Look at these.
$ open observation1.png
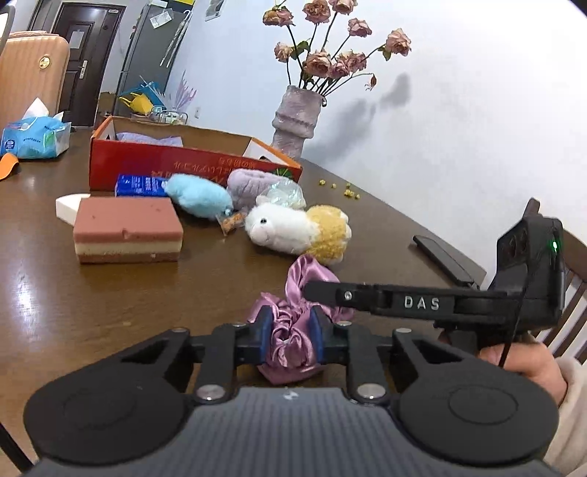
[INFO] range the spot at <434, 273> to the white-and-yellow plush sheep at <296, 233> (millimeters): 289
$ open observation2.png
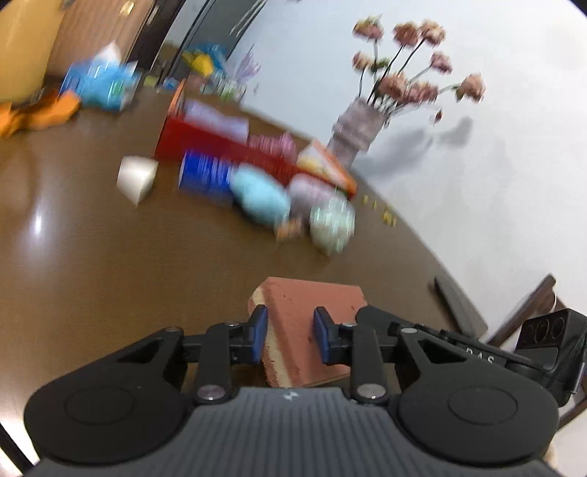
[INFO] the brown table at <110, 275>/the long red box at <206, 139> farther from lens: long red box
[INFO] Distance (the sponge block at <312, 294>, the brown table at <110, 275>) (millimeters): 148
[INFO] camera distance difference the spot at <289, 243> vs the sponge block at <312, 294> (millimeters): 168
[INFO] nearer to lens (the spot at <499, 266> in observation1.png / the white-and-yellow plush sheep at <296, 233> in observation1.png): spot at <499, 266> in observation1.png
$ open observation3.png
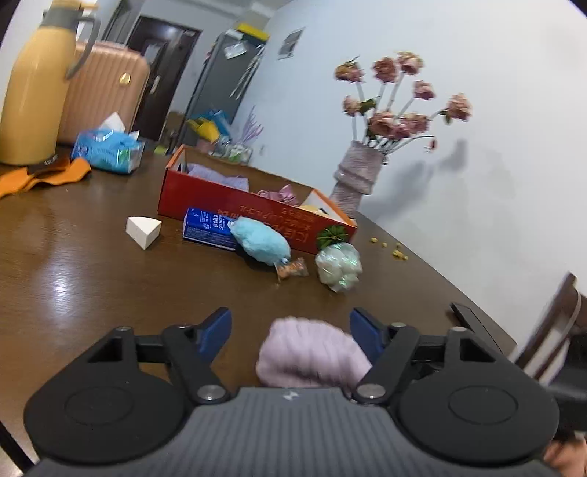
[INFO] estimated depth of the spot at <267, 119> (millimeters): 2070
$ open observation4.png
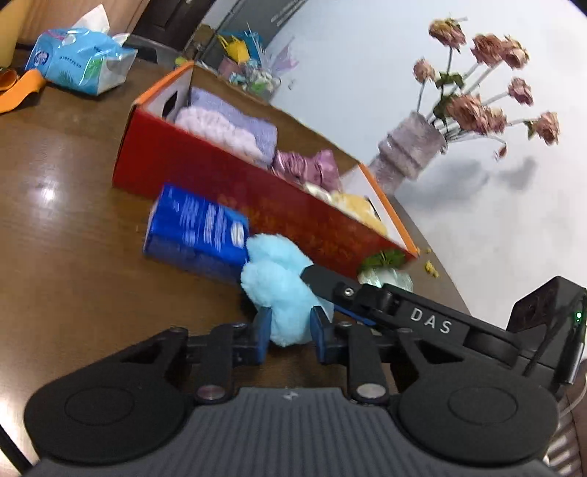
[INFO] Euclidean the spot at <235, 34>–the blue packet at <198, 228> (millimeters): 2778
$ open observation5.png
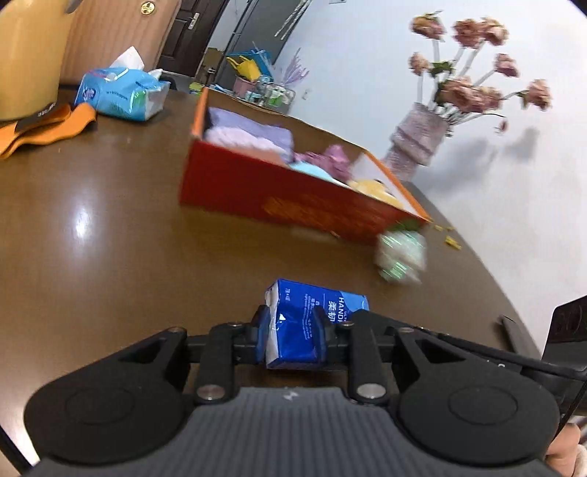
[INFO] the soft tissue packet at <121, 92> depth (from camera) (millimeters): 286
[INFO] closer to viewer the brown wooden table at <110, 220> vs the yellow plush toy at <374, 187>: brown wooden table
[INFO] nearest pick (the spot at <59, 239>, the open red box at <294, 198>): spot at <59, 239>
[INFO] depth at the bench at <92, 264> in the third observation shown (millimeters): 211
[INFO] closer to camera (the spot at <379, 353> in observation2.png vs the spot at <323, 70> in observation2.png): spot at <379, 353> in observation2.png
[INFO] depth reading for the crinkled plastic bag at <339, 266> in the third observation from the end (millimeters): 362
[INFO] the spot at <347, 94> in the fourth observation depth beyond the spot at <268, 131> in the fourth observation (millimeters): 841
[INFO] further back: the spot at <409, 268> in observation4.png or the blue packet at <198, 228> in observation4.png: spot at <409, 268> in observation4.png
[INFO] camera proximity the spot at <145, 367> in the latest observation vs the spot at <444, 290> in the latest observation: spot at <145, 367> in the latest observation
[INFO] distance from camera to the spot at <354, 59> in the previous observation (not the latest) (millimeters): 1211
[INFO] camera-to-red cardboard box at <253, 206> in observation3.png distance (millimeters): 391
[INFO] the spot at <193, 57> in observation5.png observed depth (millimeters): 3403
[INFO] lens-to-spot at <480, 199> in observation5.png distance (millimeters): 669
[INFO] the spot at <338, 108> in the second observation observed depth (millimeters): 1159
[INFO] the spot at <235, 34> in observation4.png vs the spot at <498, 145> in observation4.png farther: spot at <235, 34> in observation4.png
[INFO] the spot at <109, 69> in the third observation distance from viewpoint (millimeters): 386
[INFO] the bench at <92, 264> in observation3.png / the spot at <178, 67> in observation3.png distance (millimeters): 4717
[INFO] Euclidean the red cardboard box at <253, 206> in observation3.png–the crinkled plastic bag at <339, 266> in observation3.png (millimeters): 149
